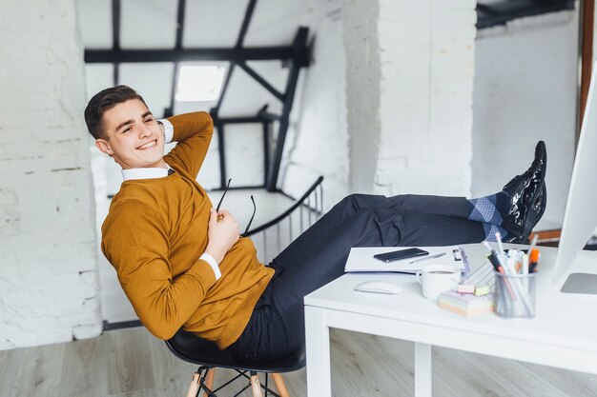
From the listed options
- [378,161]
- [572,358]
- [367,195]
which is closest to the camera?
[572,358]

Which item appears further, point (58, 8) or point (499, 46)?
point (499, 46)

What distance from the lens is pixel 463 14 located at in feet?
10.7

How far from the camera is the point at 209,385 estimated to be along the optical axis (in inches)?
77.0

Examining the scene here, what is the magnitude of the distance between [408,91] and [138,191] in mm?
1965

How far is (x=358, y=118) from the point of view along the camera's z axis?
346 centimetres

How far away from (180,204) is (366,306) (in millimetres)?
643

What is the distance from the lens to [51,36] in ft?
9.16

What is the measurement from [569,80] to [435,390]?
3111 millimetres

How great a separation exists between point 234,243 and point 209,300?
17cm

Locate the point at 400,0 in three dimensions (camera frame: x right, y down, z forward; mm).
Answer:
(506, -988, 3156)

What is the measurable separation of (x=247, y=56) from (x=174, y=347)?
258 inches

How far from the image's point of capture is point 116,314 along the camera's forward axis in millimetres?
3787

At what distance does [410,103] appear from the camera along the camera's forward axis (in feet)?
10.7

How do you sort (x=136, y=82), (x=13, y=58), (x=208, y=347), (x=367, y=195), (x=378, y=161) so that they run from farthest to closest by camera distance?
(x=136, y=82)
(x=378, y=161)
(x=13, y=58)
(x=367, y=195)
(x=208, y=347)

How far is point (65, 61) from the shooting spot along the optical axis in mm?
2828

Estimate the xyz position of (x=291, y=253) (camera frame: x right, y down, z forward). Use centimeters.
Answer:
(-2, 18, 206)

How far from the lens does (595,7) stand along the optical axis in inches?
168

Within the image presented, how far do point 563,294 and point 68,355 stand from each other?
225cm

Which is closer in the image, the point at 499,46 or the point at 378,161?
the point at 378,161

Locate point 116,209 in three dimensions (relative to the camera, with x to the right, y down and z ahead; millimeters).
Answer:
(-435, 27, 1518)

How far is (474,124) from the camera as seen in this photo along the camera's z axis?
18.4 feet

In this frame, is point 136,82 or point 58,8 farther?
point 136,82
